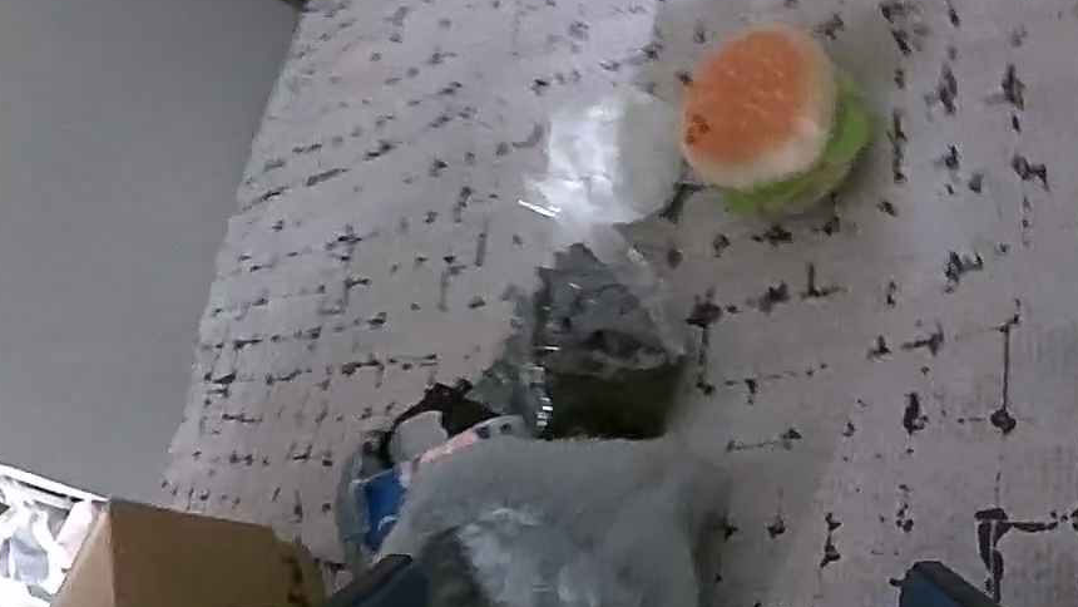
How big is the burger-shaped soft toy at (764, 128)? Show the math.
Physical size ≈ 4.7 cm
Opposite edges: (710, 184), (832, 61)
Apparent size = √((832 − 710)² + (184 − 61)²) = 173 px
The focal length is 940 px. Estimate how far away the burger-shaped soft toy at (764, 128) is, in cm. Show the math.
Distance = focal length × physical size ÷ apparent size = 940 × 4.7 ÷ 173 = 25.5 cm
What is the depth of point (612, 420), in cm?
26.6
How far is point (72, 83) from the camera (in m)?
1.219
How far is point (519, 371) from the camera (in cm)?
27.3
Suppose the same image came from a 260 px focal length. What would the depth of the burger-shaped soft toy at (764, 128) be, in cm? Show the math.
Distance = focal length × physical size ÷ apparent size = 260 × 4.7 ÷ 173 = 7.1 cm
